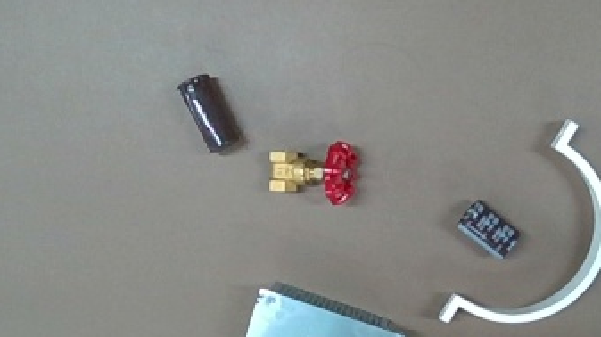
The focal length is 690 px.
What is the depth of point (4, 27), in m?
0.59
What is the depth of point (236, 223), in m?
0.62
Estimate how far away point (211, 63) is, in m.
0.59
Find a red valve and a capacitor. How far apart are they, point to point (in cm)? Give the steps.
Red valve: at (341, 163), depth: about 56.1 cm
Capacitor: at (202, 93), depth: about 57.1 cm
Gap in the image plane: about 13.0 cm
Depth gap = 57.1 - 56.1 = 1.0 cm
Distance = sqrt(gap in the image plane^2 + depth gap^2) = sqrt(13.0^2 + 1.0^2) = 13.0 cm
